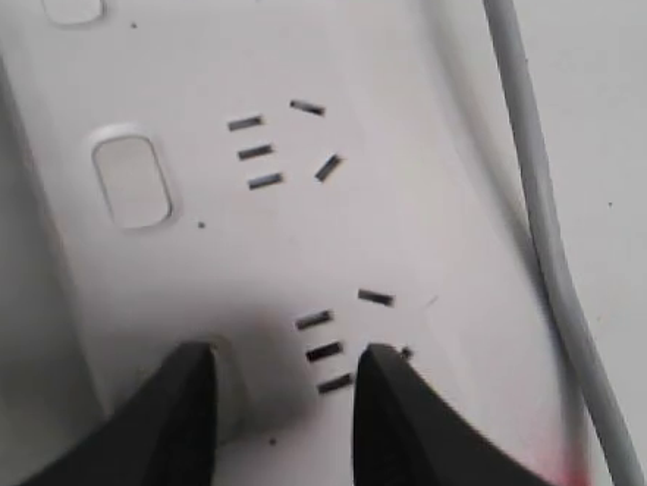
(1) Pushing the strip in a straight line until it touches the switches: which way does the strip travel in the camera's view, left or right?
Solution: left
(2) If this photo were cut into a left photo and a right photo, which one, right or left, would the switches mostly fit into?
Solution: left
